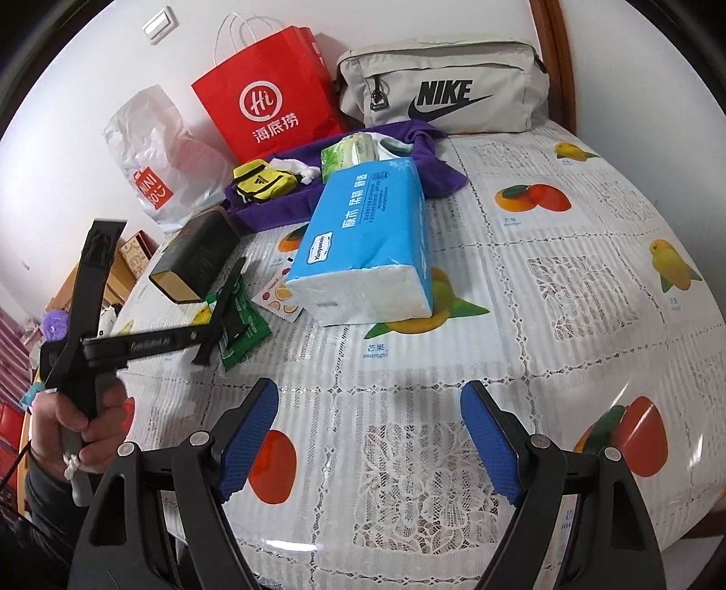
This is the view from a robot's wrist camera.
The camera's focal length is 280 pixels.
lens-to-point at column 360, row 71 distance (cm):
34.2
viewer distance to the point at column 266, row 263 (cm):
30.6
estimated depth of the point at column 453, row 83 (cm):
31.2
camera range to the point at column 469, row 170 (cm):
29.7
